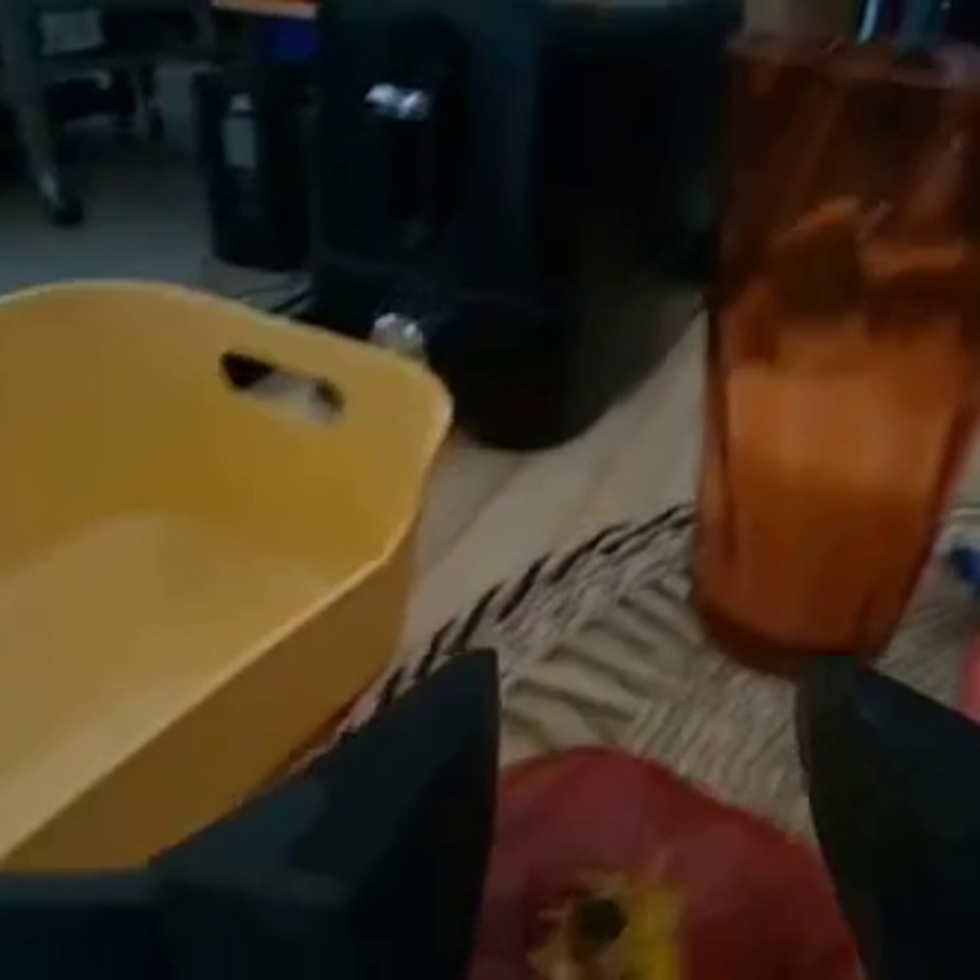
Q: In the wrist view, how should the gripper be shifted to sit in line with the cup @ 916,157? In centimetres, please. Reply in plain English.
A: The horizontal and vertical correction to target the cup is 5.7 centimeters to the right and 6.1 centimeters up.
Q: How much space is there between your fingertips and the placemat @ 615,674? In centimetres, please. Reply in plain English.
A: From the fingertips, the distance to the placemat comes to 16.4 centimeters.
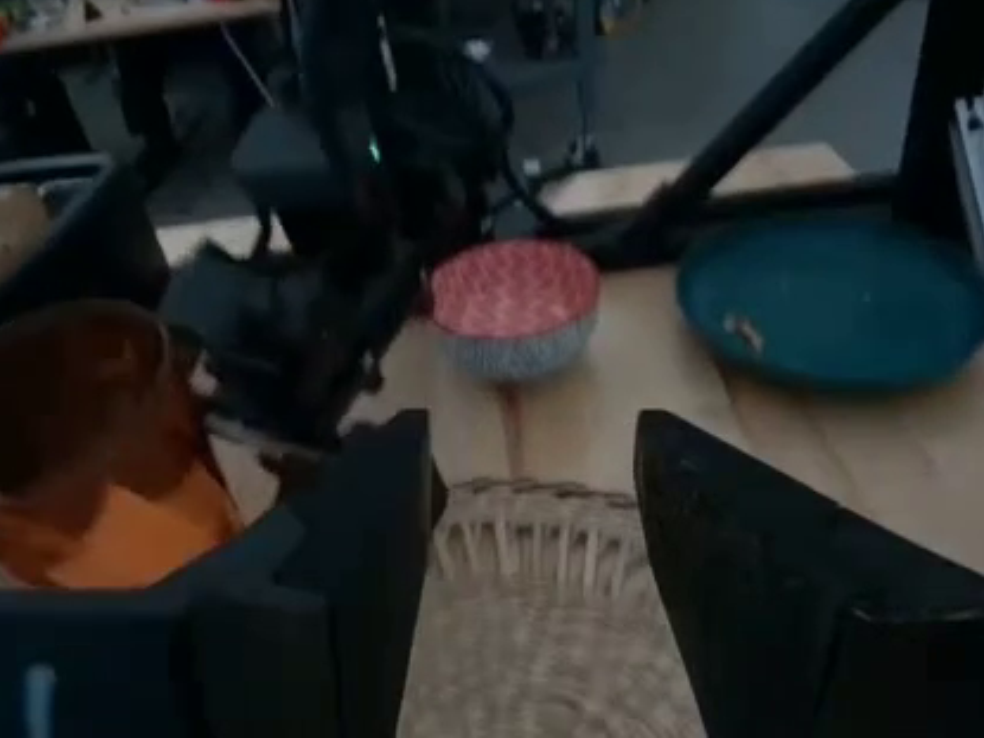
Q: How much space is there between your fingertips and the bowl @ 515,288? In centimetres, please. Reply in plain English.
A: From the fingertips, the distance to the bowl @ 515,288 comes to 44.1 centimeters.
